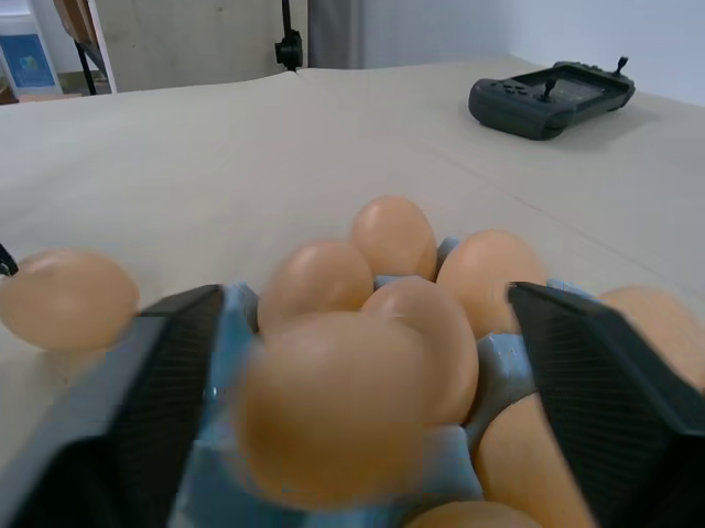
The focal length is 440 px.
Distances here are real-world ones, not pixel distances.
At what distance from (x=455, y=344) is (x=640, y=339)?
7.1cm

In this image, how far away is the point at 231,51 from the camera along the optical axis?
2.961 feet

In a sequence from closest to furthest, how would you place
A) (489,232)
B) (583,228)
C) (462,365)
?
1. (462,365)
2. (489,232)
3. (583,228)

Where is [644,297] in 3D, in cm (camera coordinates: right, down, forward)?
(11.1, 1.3, 15.9)

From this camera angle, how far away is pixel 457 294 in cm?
17.6

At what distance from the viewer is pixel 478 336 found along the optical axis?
166 millimetres

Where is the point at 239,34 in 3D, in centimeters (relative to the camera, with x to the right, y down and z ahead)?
(-21.8, -47.2, 89.4)

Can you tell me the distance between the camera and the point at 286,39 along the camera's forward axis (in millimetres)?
927

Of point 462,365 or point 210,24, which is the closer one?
point 462,365

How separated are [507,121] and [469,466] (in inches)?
16.27

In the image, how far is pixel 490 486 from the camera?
11.8 cm

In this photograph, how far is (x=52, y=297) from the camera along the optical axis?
6.80 inches

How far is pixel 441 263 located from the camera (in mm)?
209

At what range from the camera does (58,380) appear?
175 mm

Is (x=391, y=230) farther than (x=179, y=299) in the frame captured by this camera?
Yes

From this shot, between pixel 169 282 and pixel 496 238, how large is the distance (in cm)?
16.4

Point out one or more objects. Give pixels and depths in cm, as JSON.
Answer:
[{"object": "egg", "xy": [332, 422], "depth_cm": 8.5}]
